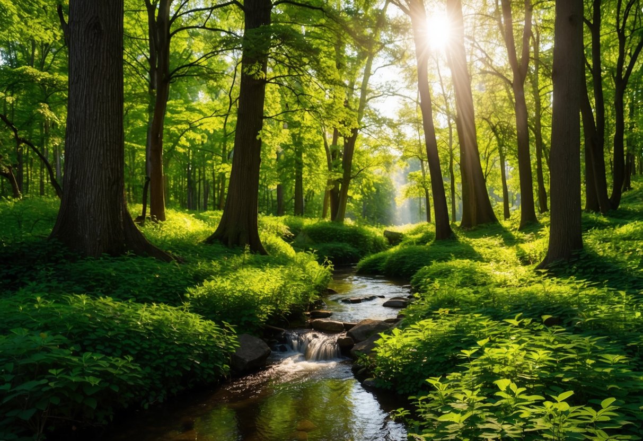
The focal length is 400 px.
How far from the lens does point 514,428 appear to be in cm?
286

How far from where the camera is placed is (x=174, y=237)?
11945 millimetres

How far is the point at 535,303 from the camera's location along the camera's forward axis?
20.2 feet

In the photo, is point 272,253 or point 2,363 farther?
point 272,253

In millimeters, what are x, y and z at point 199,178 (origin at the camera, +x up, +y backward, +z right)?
(3986, -38156, -11530)

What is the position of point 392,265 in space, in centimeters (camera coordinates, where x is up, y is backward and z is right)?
(-180, -1603, 280)

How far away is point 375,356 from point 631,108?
2904 cm

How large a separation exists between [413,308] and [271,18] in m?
11.9

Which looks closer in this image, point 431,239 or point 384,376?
point 384,376

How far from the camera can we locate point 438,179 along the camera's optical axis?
1727cm

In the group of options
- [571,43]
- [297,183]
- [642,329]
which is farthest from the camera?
[297,183]

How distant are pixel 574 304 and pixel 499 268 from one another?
4782 mm

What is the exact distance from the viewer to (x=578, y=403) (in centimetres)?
355

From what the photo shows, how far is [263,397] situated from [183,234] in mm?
8200

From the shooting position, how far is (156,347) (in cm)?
540

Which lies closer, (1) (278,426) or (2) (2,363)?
(2) (2,363)

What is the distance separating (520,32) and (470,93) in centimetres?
329

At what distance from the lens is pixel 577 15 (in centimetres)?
845

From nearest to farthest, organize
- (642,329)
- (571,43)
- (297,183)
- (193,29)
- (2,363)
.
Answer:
(2,363), (642,329), (571,43), (193,29), (297,183)

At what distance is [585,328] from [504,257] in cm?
710

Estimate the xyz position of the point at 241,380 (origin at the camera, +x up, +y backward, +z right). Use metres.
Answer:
(-2.46, -6.21, -1.22)

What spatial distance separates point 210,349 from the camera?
5957 millimetres

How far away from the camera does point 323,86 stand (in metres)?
12.1
